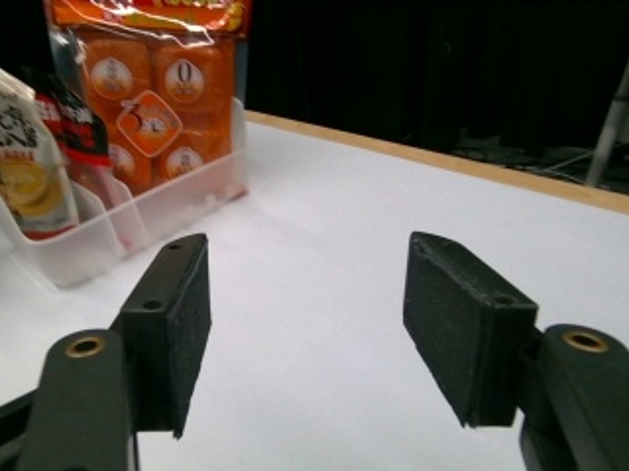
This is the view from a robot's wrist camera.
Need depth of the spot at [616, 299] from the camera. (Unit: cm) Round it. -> 30 cm.
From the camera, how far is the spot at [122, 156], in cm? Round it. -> 40 cm.
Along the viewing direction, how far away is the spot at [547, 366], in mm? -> 68 mm.
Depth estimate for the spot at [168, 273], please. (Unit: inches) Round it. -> 3 in.
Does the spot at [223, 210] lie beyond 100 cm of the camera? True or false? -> False.
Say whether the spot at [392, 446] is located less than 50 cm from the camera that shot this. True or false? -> True.
